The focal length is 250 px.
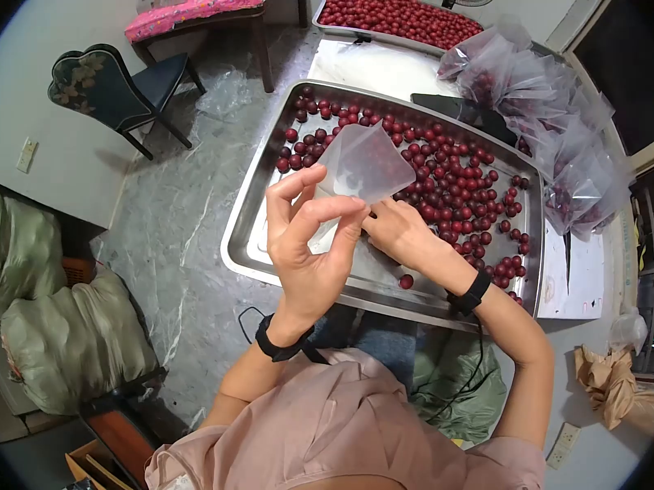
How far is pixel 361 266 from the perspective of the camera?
0.407 metres

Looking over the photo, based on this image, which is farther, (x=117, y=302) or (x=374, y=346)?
(x=117, y=302)

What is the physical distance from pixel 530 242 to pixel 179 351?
1.569m

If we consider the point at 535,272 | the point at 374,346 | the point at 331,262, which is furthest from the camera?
the point at 374,346

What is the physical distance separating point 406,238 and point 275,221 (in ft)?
0.596

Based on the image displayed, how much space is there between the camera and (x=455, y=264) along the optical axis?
0.283 m

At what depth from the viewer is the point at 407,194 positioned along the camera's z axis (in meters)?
0.407

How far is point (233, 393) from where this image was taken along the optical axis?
28.8 centimetres

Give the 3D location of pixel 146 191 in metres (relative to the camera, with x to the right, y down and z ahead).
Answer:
(-1.150, -0.339, 1.284)

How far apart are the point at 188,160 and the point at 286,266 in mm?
1565

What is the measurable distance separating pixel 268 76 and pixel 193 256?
4.192 feet

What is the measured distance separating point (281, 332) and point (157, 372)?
4.689 feet

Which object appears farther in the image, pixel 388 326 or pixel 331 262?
pixel 388 326

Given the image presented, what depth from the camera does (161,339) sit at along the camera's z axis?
113.8 cm

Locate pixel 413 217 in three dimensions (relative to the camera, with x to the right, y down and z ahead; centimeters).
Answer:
(11.4, -3.6, 31.9)

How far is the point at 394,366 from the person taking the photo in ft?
1.637

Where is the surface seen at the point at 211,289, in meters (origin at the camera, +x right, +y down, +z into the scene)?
(-0.622, 0.240, 1.239)

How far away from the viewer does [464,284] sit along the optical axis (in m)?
0.276

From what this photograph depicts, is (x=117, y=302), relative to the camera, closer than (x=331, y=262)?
No

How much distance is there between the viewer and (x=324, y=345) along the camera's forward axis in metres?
0.533

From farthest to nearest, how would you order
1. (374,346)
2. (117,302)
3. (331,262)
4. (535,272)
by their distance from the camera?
(117,302) → (374,346) → (535,272) → (331,262)

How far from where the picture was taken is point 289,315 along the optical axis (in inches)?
9.12

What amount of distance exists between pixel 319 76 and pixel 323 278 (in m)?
0.456
